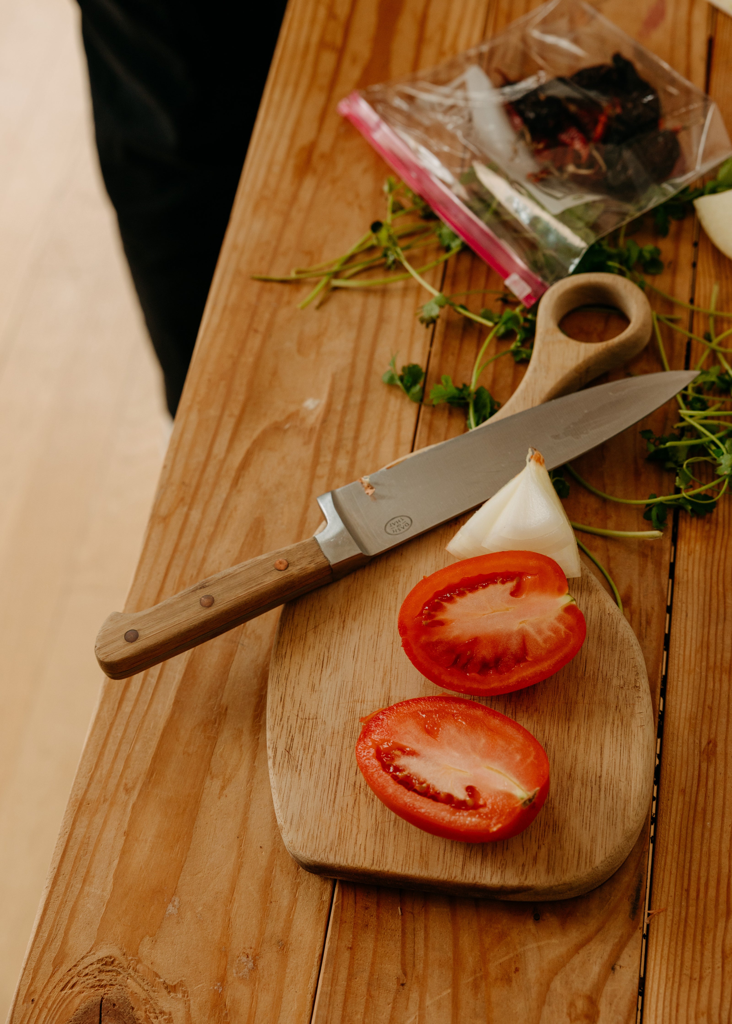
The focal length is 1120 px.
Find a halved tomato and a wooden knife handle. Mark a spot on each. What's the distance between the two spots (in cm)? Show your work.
Halved tomato: pixel (454, 768), depth ≈ 47.8 cm
Wooden knife handle: pixel (209, 608), depth ≈ 51.0 cm
Gap in the image plane ≈ 12.7 cm
Depth gap = 51.0 − 47.8 = 3.2 cm
Total distance = √(gap in the image plane² + depth gap²) = √(12.7² + 3.2²) = 13.1 cm
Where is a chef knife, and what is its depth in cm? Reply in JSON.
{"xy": [382, 518], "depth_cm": 54.6}
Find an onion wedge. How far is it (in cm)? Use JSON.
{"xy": [522, 521], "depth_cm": 51.1}
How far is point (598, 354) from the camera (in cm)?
59.2
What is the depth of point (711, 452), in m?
0.582
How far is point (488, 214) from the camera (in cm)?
64.3
